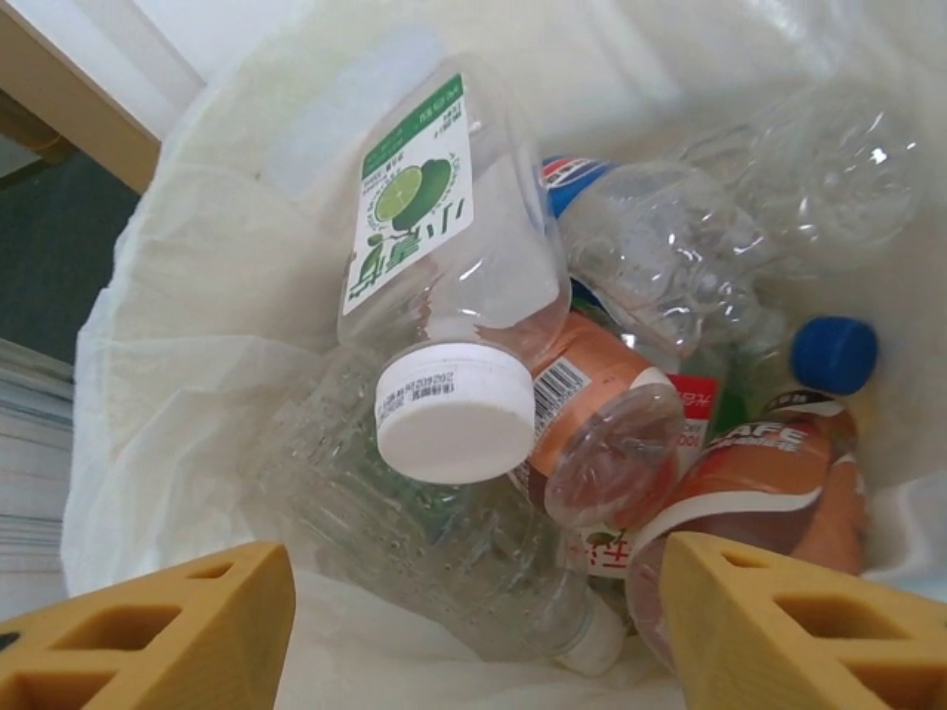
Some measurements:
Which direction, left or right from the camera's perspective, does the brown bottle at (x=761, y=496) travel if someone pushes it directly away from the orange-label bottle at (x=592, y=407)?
right
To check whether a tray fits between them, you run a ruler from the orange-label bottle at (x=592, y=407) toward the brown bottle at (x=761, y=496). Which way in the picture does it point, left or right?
right
